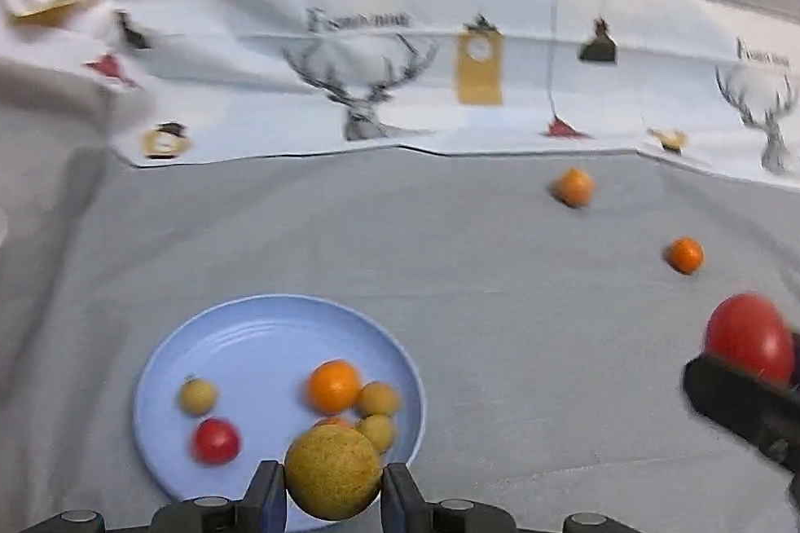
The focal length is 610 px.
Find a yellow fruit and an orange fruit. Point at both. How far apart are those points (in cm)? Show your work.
Yellow fruit: pixel (333, 467), depth ≈ 13.3 cm
Orange fruit: pixel (333, 386), depth ≈ 41.4 cm
Gap across the image ≈ 0.8 cm
Depth gap = 41.4 - 13.3 = 28.1 cm
Distance = √(gap across the image² + depth gap²) = √(0.8² + 28.1²) = 28.1 cm
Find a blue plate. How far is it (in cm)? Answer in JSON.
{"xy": [261, 349], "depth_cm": 45.9}
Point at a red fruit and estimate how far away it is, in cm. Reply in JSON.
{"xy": [749, 334], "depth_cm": 14.7}
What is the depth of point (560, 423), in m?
0.431
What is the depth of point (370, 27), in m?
0.671
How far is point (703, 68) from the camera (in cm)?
69.0
